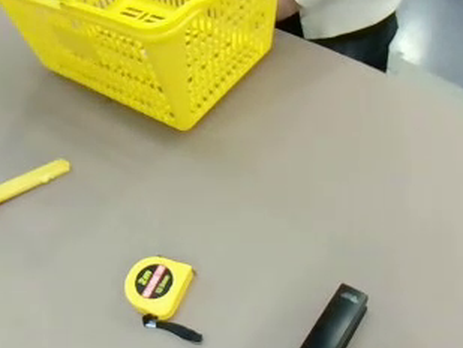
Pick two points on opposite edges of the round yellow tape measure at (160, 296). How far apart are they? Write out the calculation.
Real span ≈ 7.4 cm
Opposite edges: (156, 256), (164, 329)
Span in the image = √((164 − 156)² + (329 − 256)²) = 73 px
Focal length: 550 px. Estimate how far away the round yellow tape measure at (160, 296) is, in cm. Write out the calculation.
Distance = focal length × real span / span in the image = 550 × 7.4 / 73 = 55.8 cm
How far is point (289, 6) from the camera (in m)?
0.717
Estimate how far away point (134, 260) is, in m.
0.573
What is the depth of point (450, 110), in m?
0.592
